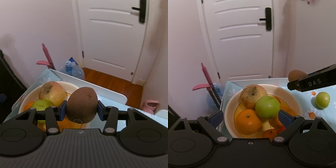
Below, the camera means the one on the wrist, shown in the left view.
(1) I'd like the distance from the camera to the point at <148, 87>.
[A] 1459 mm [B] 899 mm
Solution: B
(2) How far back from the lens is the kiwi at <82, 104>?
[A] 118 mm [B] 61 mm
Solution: A
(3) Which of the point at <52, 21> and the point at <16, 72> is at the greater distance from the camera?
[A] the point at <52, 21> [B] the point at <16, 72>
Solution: A
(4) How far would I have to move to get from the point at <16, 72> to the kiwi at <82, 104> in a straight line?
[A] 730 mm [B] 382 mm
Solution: A
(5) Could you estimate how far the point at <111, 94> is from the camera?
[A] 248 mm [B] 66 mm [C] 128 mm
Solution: A
